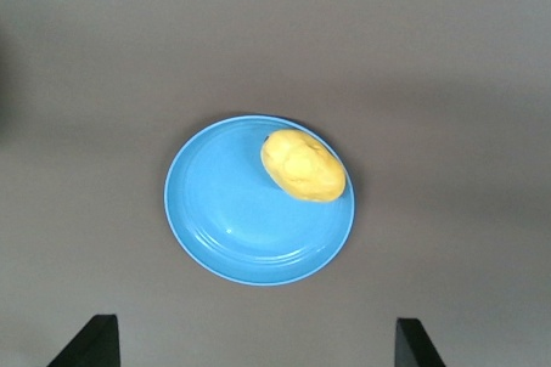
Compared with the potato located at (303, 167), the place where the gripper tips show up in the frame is lower.
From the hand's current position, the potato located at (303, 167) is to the right.
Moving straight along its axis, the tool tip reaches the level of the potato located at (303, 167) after 10.8 in.
